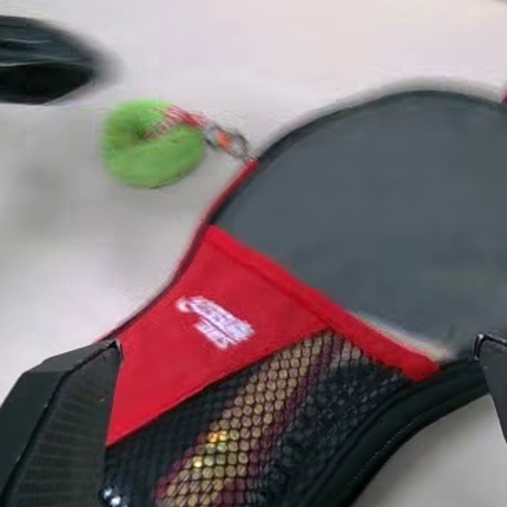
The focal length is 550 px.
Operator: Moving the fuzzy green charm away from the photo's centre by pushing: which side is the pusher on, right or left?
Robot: right
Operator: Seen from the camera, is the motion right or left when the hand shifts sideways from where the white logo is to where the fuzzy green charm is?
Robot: left
